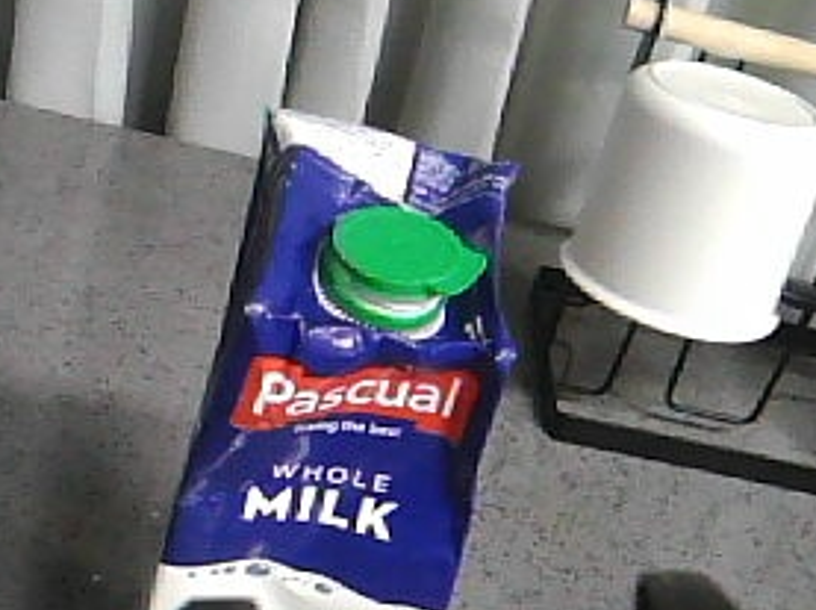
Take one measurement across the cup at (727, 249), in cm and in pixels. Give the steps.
Physical size ≈ 10.5 cm
Edge pixels: (695, 337), (786, 91)
Size in the image = √((786 − 695)² + (337 − 91)²) = 262 px
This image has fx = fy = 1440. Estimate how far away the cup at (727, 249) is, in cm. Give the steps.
Distance = focal length × physical size ÷ size in the image = 1440 × 10.5 ÷ 262 = 57.7 cm
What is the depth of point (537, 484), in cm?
59.0
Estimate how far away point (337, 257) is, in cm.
32.3
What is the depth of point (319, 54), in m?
0.752
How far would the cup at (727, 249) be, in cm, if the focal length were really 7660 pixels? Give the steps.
Distance = focal length × physical size ÷ size in the image = 7660 × 10.5 ÷ 262 = 307.0 cm
